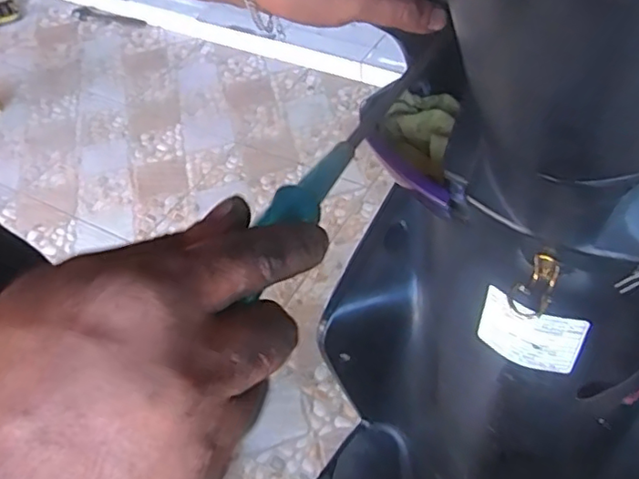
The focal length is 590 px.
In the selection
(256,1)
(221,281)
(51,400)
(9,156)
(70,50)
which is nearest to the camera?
(51,400)

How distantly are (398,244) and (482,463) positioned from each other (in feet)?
0.762

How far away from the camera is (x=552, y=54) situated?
0.172 m

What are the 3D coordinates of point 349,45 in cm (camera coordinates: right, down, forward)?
(9.1, -58.1, 175.1)

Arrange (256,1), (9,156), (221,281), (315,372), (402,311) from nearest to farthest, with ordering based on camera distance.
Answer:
1. (221,281)
2. (256,1)
3. (402,311)
4. (315,372)
5. (9,156)

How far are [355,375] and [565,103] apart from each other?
0.539m

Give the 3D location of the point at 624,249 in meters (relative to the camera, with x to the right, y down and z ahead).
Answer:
(0.169, 0.006, 0.316)

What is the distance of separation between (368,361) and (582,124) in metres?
0.523

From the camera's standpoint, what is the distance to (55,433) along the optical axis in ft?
0.528

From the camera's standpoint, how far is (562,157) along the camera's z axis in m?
0.221

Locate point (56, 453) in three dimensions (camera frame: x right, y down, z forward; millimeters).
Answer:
(-70, 57, 162)

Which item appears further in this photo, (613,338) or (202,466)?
(613,338)

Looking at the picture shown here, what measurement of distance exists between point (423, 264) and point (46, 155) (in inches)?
55.12

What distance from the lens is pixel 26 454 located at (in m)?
0.161

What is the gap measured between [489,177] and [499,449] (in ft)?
0.993

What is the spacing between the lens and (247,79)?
1.849m

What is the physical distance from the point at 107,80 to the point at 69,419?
1.939 meters

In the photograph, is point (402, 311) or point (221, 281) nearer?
point (221, 281)

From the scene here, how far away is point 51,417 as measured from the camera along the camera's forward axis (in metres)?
0.160

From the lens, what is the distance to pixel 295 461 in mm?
1050

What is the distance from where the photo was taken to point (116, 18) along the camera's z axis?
6.988 ft

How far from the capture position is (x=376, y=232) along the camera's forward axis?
61.6 centimetres

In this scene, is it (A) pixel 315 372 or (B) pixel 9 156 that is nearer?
(A) pixel 315 372
